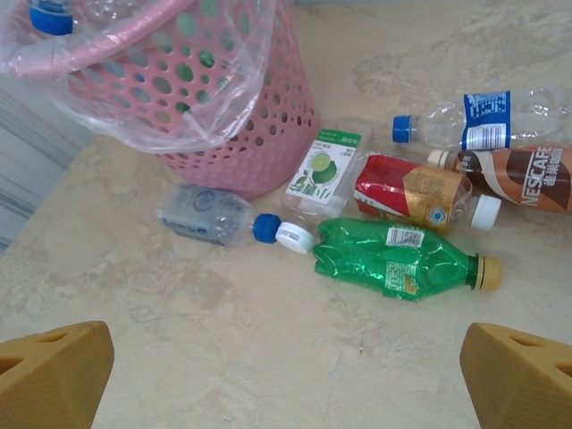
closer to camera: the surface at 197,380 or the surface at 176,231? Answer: surface at 197,380
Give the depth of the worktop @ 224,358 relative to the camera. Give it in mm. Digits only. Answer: 364
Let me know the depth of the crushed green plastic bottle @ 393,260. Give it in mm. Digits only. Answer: 319
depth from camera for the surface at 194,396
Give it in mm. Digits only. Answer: 356
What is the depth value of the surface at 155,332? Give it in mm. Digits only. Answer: 408
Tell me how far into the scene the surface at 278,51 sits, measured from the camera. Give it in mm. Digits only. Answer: 310
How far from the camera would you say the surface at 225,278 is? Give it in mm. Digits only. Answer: 410
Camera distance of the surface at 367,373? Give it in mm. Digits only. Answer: 311
